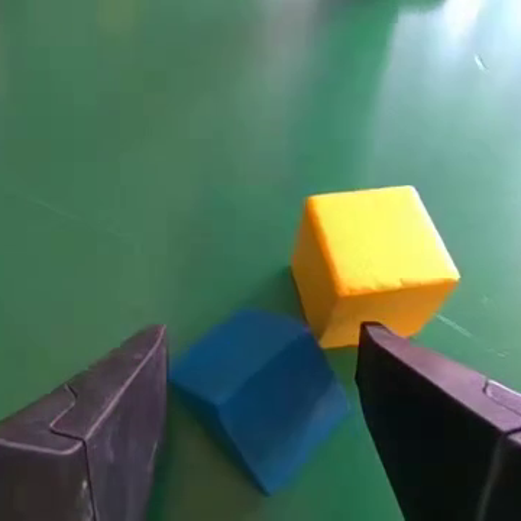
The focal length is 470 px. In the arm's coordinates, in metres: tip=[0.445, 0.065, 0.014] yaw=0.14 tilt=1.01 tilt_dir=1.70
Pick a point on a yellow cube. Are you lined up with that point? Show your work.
Yellow cube: at (375, 258)
Going straight down, the gripper lands at: (272, 341)
Offset right in the picture ~ 0.022 m
Offset up in the picture ~ 0.014 m
Picture right, in the arm's axes = (cos(yaw), sin(yaw)) = (cos(0.14), sin(0.14)) = (0.990, 0.140)
Picture up, in the arm's axes = (-sin(yaw), cos(yaw)) = (-0.140, 0.990)
Move = offset right * picture right + offset up * picture up = 0.022 * (0.990, 0.140) + 0.014 * (-0.140, 0.990) = (0.020, 0.017) m
Target = tip + move = (0.445, 0.065) + (0.020, 0.017) = (0.465, 0.082) m
Distance to move = sqrt(0.020**2 + 0.017**2) = 0.026 m
Lined up (within 0.02 m)? 0.026 >= 0.02, so no
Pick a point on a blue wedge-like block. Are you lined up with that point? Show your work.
Blue wedge-like block: at (256, 391)
Going straight down, the gripper lands at: (272, 341)
Offset right in the picture ~ -0.004 m
Offset up in the picture ~ -0.013 m
Picture right, in the arm's axes = (cos(yaw), sin(yaw)) = (cos(0.14), sin(0.14)) = (0.990, 0.140)
Picture up, in the arm's axes = (-sin(yaw), cos(yaw)) = (-0.140, 0.990)
Move = offset right * picture right + offset up * picture up = -0.004 * (0.990, 0.140) + (-0.013) * (-0.140, 0.990) = (-0.002, -0.013) m
Target = tip + move = (0.445, 0.065) + (-0.002, -0.013) = (0.443, 0.052) m
Distance to move = sqrt((-0.002)**2 + (-0.013)**2) = 0.013 m
Lined up (within 0.02 m)? 0.013 < 0.02, so yes
